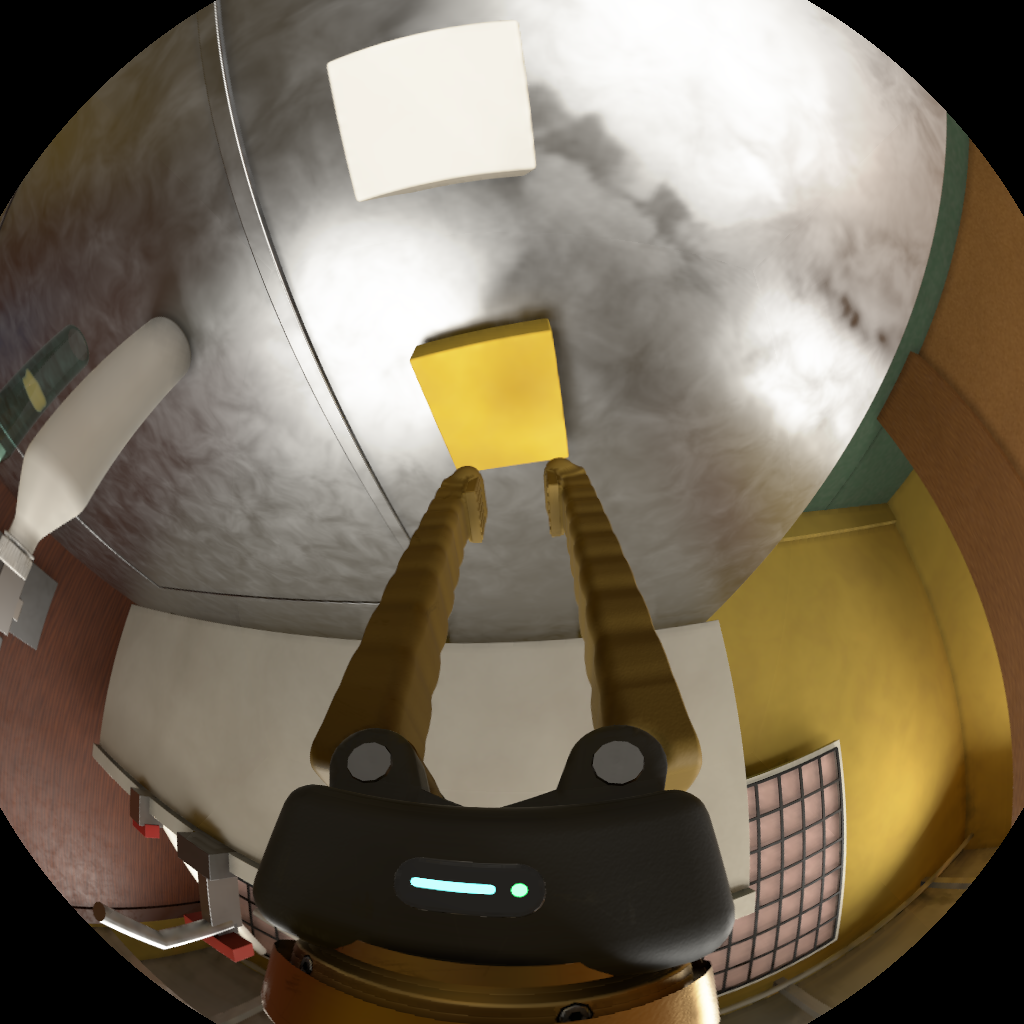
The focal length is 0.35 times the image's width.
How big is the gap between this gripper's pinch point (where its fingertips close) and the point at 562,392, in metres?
0.104

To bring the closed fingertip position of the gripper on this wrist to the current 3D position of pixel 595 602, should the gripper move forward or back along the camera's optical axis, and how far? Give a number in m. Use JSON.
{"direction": "back", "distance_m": 0.134}

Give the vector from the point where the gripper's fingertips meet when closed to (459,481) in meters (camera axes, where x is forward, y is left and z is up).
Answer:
(-0.016, 0.034, 0.007)

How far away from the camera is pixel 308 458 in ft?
1.073

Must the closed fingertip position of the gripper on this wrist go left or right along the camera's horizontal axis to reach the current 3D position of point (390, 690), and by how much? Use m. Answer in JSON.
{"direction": "left", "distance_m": 0.031}

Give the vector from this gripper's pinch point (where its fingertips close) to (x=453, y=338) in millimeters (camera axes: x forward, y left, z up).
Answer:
(-2, 44, 112)

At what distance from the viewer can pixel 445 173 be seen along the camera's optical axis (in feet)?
0.284

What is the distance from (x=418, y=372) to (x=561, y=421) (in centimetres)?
11.5

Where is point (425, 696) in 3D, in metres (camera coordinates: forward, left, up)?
(0.090, 0.025, -0.053)

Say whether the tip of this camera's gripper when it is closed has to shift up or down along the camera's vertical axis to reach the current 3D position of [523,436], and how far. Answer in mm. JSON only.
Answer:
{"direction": "up", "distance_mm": 49}

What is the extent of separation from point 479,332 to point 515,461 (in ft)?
0.381

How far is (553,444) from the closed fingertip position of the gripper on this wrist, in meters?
0.079

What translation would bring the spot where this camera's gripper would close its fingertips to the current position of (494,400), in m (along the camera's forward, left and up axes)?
(0.022, 0.015, 0.071)

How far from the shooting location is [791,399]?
264mm

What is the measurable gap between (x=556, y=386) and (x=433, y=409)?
0.094 meters

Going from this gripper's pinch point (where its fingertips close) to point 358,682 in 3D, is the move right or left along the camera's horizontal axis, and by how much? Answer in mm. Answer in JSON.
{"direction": "left", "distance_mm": 40}

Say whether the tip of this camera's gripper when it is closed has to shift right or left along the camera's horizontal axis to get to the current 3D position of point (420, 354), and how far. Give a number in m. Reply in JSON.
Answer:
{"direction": "left", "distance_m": 0.066}

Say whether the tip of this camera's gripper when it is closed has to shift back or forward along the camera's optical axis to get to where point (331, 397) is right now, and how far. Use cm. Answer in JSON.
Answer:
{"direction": "forward", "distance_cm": 3.3}

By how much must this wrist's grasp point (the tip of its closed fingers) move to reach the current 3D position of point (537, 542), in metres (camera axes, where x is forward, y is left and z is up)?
(0.221, -0.031, -0.051)

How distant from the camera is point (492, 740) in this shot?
60.6 centimetres
